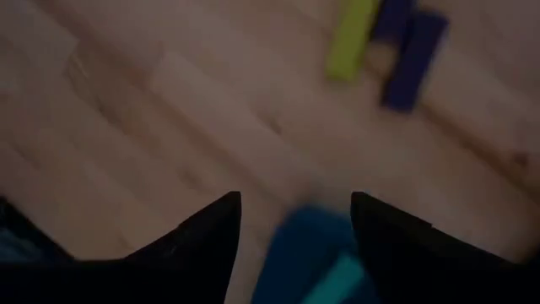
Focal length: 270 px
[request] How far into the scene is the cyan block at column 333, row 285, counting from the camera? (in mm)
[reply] Approx. 233 mm
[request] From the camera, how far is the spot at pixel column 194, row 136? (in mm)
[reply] Approx. 254 mm
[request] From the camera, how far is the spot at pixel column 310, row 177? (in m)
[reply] Approx. 0.242 m
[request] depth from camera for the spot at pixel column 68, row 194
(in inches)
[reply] Approx. 11.3 in
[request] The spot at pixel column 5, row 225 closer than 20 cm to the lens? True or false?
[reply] False
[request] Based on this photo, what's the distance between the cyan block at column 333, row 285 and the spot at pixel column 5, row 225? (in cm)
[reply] Approx. 36.3 cm
